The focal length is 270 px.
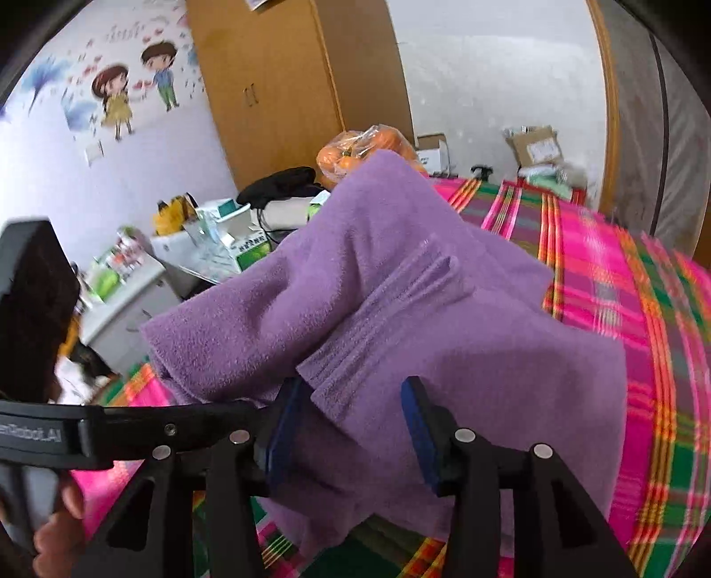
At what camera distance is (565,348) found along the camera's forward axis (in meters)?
0.122

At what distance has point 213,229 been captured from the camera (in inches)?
26.54

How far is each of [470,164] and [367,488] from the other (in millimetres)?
1361

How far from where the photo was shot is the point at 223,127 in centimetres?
102.1

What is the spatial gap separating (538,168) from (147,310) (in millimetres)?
1494

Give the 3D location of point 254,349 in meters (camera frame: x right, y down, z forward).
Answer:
(-0.038, 0.014, 0.100)

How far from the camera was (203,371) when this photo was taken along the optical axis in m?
0.090

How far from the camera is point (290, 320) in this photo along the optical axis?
109mm

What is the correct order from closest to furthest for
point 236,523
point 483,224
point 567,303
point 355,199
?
point 236,523, point 355,199, point 567,303, point 483,224

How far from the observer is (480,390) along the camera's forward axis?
11.5cm

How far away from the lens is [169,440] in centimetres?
7.6

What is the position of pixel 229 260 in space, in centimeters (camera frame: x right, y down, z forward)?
(-30.7, -13.0, 62.6)

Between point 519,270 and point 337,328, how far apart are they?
13.3 cm

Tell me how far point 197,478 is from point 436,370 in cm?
10.4

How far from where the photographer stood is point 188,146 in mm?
1013

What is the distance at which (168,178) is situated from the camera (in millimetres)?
1006

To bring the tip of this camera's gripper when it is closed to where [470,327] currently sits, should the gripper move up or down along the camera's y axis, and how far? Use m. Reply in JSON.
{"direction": "up", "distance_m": 0.029}

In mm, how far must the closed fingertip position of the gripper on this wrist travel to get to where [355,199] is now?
99

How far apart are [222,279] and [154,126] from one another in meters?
1.094

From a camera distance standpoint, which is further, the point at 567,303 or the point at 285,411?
the point at 567,303

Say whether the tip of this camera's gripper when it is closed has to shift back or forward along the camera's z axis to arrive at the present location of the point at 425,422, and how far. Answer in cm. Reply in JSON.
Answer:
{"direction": "back", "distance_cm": 4.5}

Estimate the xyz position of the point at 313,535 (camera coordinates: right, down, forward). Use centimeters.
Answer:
(-1.7, 10.1, 9.3)

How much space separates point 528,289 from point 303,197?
65.3 cm

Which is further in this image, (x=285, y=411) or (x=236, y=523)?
(x=285, y=411)

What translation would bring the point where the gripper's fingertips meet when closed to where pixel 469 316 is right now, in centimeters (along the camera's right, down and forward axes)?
(5.8, -3.5, 0.0)

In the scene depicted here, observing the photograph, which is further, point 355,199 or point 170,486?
point 355,199

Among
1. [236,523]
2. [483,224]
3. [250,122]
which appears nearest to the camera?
[236,523]
